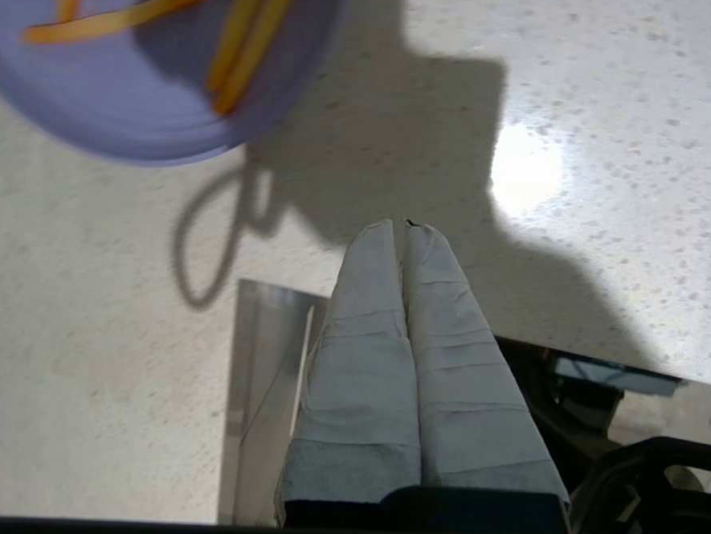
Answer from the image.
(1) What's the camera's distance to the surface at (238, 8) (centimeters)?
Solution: Approximately 23.4 centimeters.
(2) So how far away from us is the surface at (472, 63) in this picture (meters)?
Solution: Roughly 0.238 meters from the viewpoint.
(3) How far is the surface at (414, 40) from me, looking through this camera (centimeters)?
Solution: Close to 23.8 centimeters.
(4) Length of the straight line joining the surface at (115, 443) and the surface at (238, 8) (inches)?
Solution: I get 10.9 inches.
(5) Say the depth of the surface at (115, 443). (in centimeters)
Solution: It's about 33.7 centimeters away.
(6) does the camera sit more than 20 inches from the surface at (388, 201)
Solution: Nope
